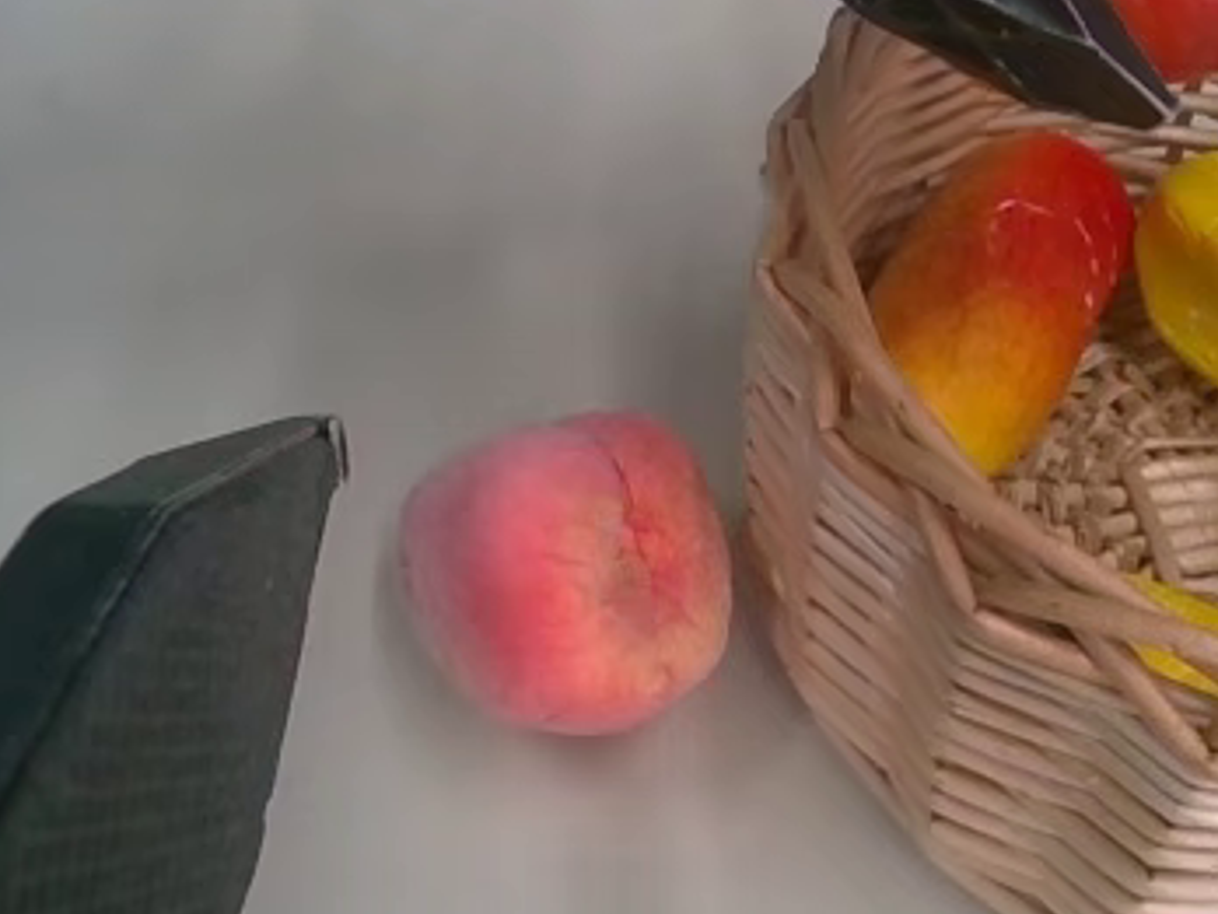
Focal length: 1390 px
Query: If the image were mistakenly rotated 180 degrees, which side of centre would the wicker basket seen at (1202, 849) land on, right or left?
Result: left
Query: In a per-half count of items, which half's total, left or right, does the wicker basket seen at (1202, 849) add to?
Result: right
